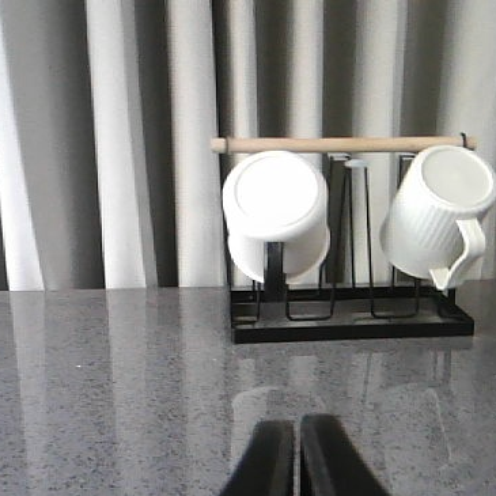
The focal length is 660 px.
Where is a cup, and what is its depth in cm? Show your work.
Location: (434, 238)
Endpoints: (413, 275), (474, 154)
Size in the image = √((474 − 413)² + (275 − 154)²) = 136 px
Real size ≈ 11.7 cm
Distance = focal length × real size ÷ size in the image = 660 × 11.7 ÷ 136 = 56.8 cm
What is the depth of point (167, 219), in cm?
77.3
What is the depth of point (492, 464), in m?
0.40
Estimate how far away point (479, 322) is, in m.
0.65
